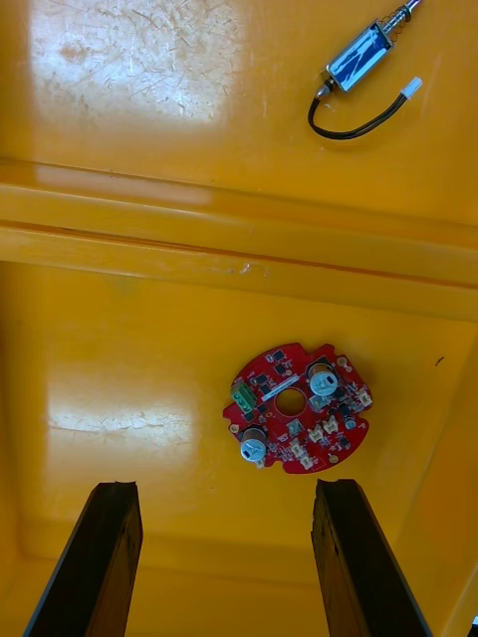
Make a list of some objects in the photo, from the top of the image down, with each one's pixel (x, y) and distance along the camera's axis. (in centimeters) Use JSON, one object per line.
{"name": "silver solenoid with wire", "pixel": [355, 62], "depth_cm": 18.2}
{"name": "yellow plastic bin", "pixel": [172, 215], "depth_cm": 15.9}
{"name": "red circuit board", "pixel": [329, 430], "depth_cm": 25.2}

